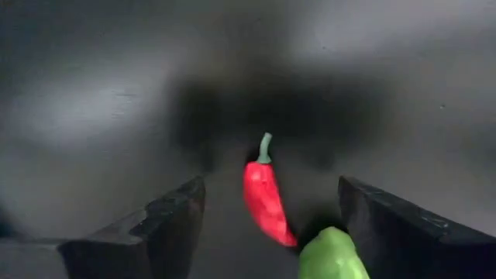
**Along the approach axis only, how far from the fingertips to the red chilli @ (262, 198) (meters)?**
0.006 meters forward.

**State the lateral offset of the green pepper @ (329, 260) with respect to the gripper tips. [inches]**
Close to 1.0 inches to the right.

